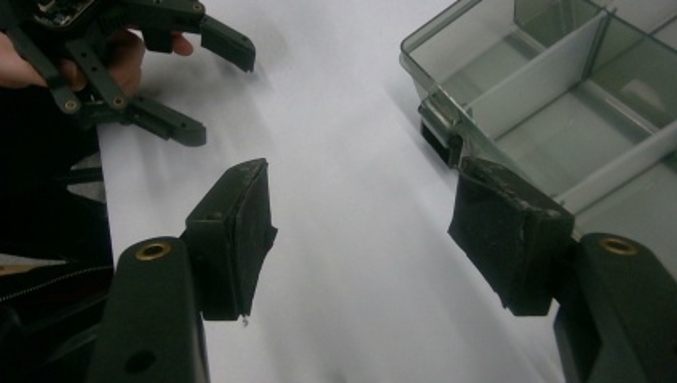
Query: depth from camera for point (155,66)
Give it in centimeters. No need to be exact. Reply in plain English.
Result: In camera coordinates, point (155,66) has a depth of 32 centimeters.
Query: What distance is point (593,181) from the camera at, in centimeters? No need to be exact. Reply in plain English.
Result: Relative to the camera, point (593,181) sits at a depth of 11 centimeters.
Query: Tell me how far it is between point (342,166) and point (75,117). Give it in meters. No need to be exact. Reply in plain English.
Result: Between point (342,166) and point (75,117), the distance is 0.15 meters.
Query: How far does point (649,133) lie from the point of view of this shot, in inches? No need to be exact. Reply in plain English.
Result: From the lens, point (649,133) is about 6 inches away.
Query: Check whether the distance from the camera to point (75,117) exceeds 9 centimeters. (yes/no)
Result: yes
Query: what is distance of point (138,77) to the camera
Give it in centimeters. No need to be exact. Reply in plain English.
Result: The z-distance from the camera to point (138,77) is 25 centimeters.
